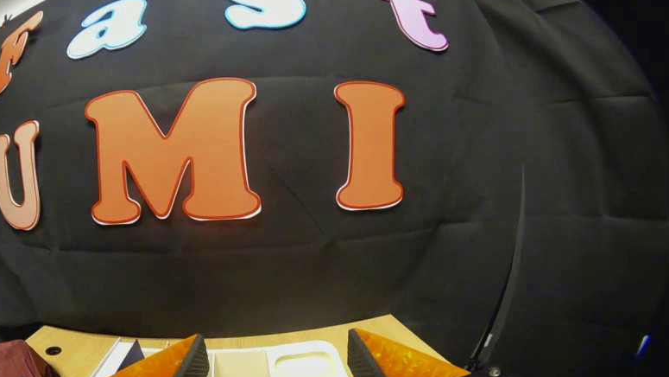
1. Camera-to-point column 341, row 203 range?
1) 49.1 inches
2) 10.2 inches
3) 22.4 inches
3
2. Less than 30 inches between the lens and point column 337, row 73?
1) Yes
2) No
1
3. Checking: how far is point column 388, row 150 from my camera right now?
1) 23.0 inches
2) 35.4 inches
1
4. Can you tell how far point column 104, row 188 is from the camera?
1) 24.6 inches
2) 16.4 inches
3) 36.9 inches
2
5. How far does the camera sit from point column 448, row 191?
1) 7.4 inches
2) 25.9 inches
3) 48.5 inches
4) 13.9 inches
2
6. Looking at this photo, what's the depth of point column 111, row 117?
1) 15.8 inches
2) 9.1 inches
1
